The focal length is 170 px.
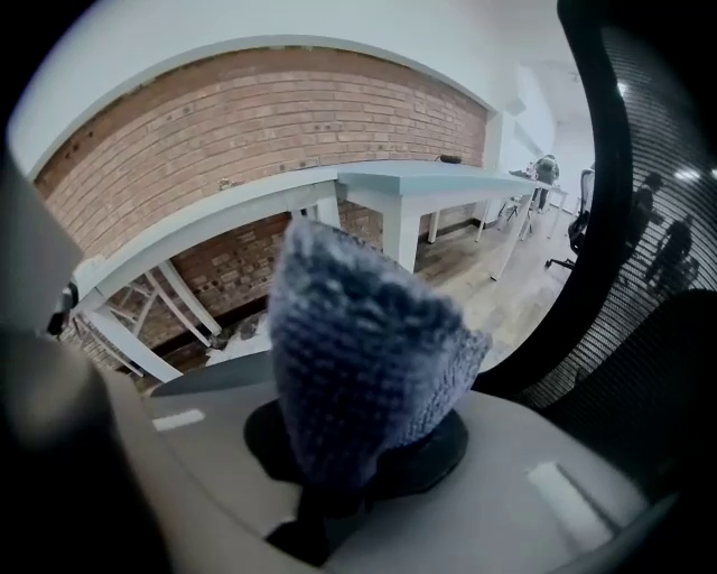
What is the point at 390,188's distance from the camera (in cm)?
23.3

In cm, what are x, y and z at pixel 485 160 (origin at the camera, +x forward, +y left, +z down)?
(141.6, -143.4, -144.4)

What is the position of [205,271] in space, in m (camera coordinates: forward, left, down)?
(0.768, 0.886, -0.084)

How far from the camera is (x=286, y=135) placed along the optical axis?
0.63 meters

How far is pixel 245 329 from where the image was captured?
2.734 feet

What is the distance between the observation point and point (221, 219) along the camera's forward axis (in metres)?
0.28

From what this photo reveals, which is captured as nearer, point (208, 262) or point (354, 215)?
point (208, 262)

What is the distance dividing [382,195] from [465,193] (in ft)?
0.67

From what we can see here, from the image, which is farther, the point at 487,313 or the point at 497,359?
the point at 487,313

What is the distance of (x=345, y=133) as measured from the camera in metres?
0.76

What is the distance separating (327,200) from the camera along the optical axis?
1.258ft

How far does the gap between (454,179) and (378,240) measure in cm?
108.4

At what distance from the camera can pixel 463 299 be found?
103.9cm

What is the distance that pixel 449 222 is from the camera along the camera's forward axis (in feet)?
5.56

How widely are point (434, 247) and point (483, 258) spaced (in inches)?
19.10

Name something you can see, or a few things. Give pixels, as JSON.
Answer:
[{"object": "dark blue-grey knitted cloth", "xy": [360, 360]}]

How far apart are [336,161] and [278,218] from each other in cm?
46.1

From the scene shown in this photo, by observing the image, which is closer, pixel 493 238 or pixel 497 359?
pixel 497 359
